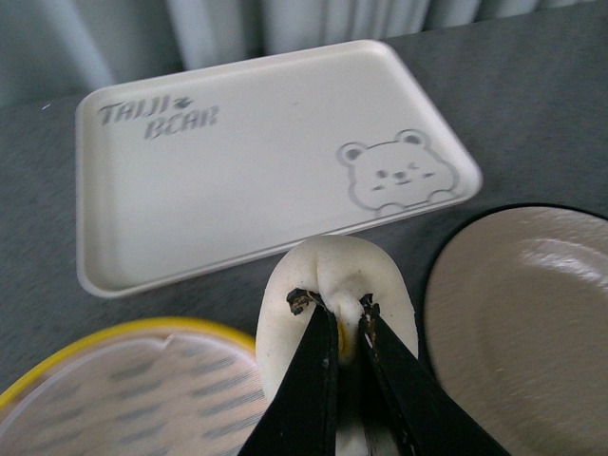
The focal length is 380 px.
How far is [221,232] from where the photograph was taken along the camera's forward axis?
1.114ft

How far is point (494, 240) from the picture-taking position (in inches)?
11.76

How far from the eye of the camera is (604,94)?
457 mm

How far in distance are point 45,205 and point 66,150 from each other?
0.078 metres

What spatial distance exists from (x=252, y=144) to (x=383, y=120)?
15.1 cm

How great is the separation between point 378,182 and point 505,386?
0.206 metres

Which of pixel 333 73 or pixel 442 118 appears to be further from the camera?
pixel 333 73

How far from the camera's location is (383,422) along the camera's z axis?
6.5 cm

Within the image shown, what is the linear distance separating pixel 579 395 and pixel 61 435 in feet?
1.130

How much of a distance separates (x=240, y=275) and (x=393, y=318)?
0.740ft

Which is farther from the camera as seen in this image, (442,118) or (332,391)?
(442,118)

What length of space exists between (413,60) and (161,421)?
494 mm

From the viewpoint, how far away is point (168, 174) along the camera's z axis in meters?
0.388

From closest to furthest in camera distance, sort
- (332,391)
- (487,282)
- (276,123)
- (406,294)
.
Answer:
(332,391) → (406,294) → (487,282) → (276,123)

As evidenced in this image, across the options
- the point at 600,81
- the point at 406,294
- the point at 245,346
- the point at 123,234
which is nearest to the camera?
the point at 406,294

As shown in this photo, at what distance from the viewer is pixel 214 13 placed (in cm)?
43.4

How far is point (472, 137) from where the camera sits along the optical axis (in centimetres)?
41.6

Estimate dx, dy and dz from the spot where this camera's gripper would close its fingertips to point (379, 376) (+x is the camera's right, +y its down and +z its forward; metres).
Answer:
(0.005, 0.005, -0.032)

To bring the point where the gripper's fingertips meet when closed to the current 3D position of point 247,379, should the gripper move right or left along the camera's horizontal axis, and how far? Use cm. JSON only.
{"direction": "left", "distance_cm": 4.7}

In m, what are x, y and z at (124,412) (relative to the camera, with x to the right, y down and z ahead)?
(-0.117, 0.117, 0.245)

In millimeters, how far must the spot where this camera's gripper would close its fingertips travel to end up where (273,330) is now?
18

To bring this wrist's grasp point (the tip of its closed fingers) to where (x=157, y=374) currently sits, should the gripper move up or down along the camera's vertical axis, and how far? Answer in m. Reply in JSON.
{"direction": "down", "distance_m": 0.075}

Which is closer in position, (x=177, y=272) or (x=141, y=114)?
(x=177, y=272)

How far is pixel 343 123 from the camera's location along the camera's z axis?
42.9 cm

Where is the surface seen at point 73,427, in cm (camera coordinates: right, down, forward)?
(-14.6, 12.2, 23.8)

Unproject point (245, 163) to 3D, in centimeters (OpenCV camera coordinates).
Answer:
(-6.0, -7.2, 39.3)

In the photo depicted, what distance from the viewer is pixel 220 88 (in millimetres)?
472
